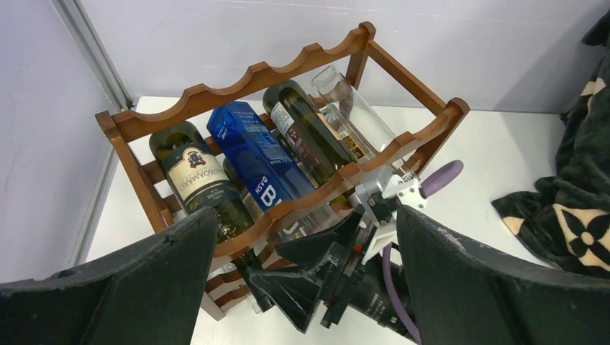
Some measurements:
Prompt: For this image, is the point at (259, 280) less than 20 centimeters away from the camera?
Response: No.

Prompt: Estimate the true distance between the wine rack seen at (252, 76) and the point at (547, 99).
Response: Approx. 83.8 centimeters.

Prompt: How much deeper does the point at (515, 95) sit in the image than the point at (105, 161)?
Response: Approx. 16.6 centimeters.

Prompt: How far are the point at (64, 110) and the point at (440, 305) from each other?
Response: Approx. 66.6 centimeters.

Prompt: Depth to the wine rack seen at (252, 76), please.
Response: Approx. 42.4 centimeters.

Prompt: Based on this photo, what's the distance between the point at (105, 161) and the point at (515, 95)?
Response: Approx. 100.8 centimeters.

